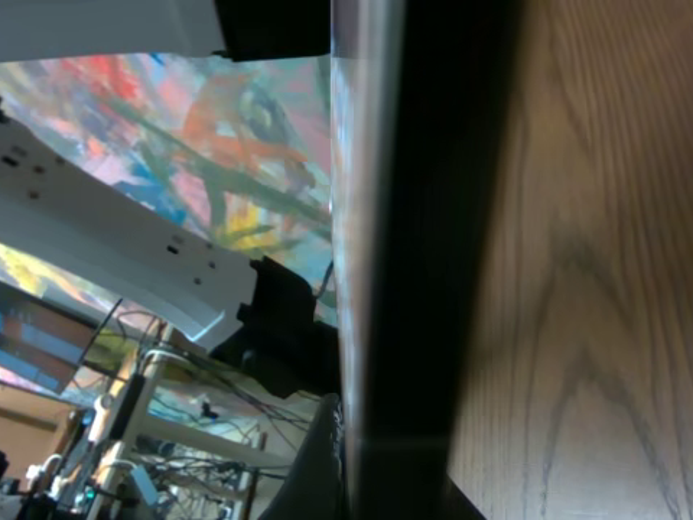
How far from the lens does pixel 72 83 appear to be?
0.97 m

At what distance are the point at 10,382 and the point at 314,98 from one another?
2884 mm

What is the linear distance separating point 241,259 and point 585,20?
1.275 feet

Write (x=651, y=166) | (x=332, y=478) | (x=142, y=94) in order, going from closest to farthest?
(x=332, y=478), (x=651, y=166), (x=142, y=94)

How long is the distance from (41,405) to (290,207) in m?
2.84

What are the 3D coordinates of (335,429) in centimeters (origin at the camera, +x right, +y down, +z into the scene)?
(-0.2, 2.9, 7.9)

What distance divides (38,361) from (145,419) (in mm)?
734

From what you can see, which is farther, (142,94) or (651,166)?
(142,94)

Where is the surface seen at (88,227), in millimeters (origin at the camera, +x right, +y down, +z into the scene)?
(-158, -20, 286)

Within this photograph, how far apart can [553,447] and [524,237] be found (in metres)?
0.17

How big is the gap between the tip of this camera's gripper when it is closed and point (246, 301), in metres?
0.26

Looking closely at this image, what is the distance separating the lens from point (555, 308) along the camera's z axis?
0.32 metres

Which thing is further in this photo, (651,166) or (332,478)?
(651,166)

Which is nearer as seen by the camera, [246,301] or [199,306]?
[199,306]

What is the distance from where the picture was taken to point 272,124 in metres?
0.98

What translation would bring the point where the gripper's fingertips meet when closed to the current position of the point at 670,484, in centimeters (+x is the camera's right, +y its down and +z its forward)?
(15.5, 7.3, 12.7)

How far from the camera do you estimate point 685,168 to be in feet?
0.94

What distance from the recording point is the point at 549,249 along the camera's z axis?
0.35 meters

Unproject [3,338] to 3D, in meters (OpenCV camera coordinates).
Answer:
(-1.280, 0.293, 1.741)

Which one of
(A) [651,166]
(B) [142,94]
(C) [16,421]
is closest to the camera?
(A) [651,166]

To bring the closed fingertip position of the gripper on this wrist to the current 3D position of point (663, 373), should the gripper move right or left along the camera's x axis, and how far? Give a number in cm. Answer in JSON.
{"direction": "right", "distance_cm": 16.8}

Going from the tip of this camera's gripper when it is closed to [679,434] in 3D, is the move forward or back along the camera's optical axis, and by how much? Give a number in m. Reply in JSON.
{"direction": "forward", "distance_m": 0.133}

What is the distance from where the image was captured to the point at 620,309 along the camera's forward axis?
0.926ft

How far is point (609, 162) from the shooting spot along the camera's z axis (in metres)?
0.34

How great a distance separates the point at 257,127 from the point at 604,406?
88.4 centimetres

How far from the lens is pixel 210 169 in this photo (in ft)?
3.70

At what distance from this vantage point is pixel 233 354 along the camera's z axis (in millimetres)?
347
